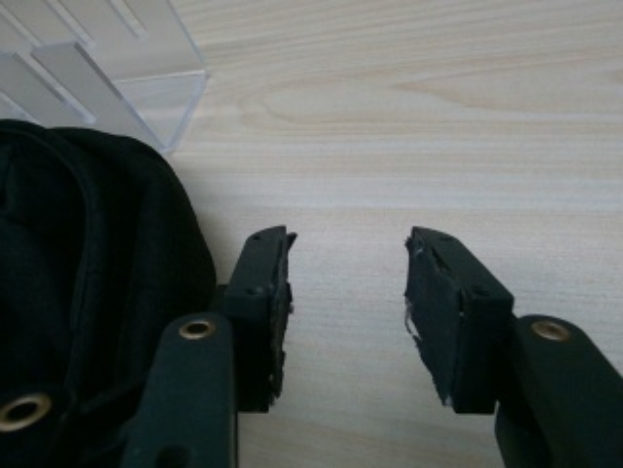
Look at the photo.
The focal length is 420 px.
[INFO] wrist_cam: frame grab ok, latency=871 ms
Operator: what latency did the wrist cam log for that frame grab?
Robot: The log shows a latency of 871 ms.
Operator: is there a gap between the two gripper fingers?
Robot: Yes, they're open.
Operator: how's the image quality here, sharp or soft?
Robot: A bit soft and dim.
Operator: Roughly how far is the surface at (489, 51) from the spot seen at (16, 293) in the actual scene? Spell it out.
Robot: twenty-one centimetres
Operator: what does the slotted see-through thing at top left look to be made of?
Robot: It looks like clear plastic, probably acrylic.
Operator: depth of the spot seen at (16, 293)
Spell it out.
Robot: eleven centimetres
